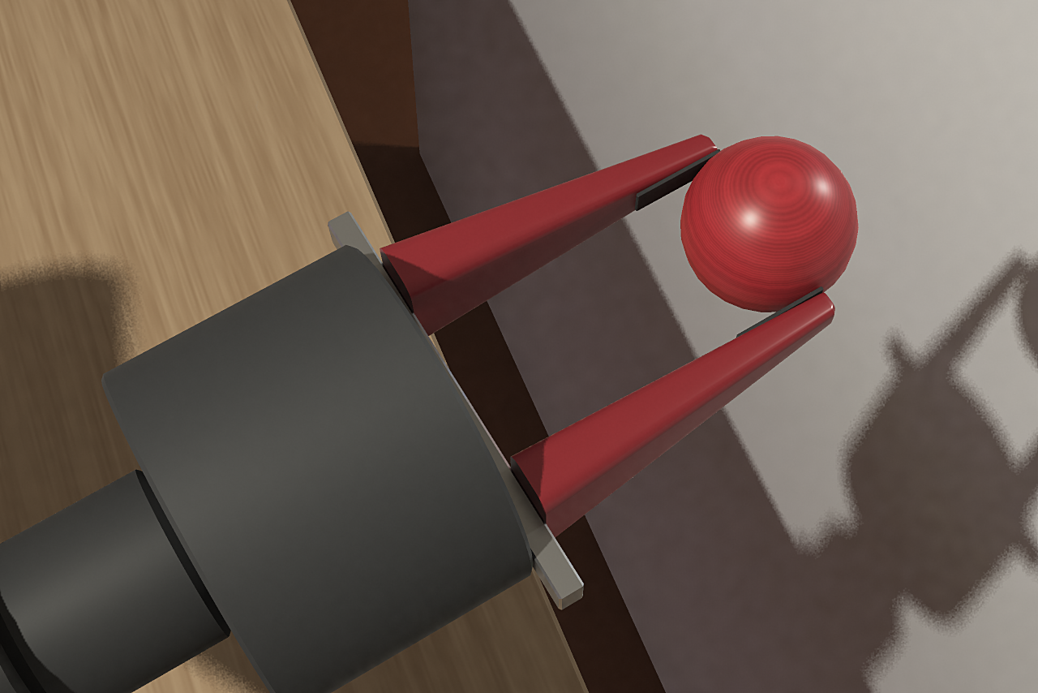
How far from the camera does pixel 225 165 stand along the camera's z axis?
734 mm

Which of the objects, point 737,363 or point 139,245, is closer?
point 737,363

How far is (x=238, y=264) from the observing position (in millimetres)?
706

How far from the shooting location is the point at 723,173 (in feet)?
1.133

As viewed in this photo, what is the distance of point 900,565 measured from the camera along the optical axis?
833mm

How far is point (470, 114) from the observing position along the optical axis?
1.477 m

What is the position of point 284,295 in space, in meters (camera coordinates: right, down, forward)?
(-0.047, -0.010, 0.319)

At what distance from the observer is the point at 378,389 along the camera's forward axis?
0.985 feet

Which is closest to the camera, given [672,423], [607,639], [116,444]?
[672,423]

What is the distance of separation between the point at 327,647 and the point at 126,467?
370 millimetres

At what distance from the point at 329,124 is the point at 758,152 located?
0.431 m

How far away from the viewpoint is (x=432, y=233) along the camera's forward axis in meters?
0.344

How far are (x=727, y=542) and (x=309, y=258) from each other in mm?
515

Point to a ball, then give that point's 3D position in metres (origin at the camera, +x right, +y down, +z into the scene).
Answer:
(769,223), at (0.054, -0.026, 0.338)

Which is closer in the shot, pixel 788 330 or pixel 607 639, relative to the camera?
pixel 788 330

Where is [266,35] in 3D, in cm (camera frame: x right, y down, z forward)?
(-12.4, -15.3, 77.5)

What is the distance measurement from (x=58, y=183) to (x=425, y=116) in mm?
988

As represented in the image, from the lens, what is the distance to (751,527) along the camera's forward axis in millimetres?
1060
